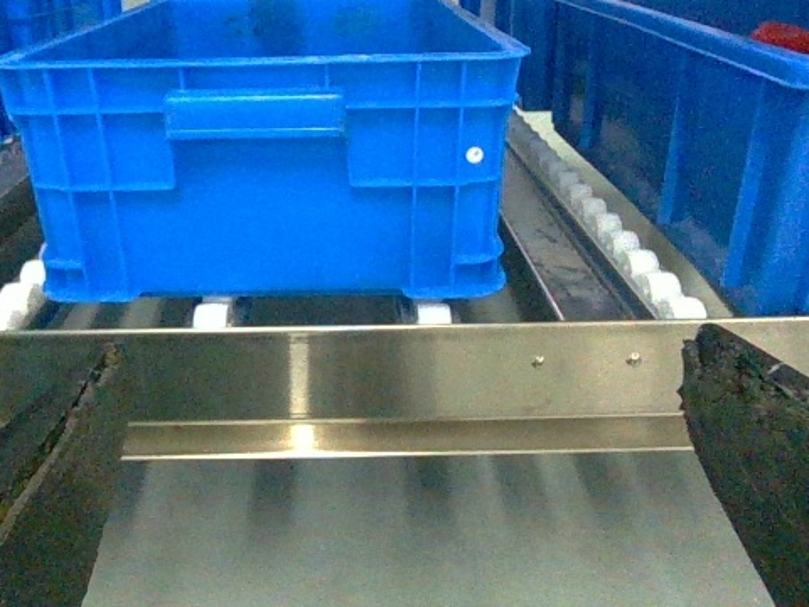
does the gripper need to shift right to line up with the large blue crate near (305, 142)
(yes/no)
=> no
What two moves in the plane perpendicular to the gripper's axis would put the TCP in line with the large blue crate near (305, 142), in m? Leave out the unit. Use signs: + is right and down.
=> -0.030, 0.095
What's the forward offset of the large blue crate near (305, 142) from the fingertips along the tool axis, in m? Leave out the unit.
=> 0.297
